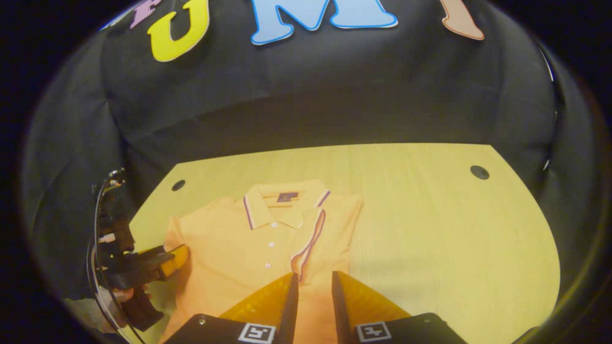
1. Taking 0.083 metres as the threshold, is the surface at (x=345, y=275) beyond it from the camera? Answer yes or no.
Yes.
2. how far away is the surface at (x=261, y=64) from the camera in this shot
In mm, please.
It's 425 millimetres away.
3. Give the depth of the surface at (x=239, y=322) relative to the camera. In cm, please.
The camera is 6.0 centimetres from the surface at (x=239, y=322).
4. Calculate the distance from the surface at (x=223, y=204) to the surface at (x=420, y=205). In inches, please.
My estimate is 15.6 inches.
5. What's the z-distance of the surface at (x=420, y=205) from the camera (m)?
It's about 0.307 metres away.
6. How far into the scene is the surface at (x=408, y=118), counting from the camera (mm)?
It's 448 millimetres away.
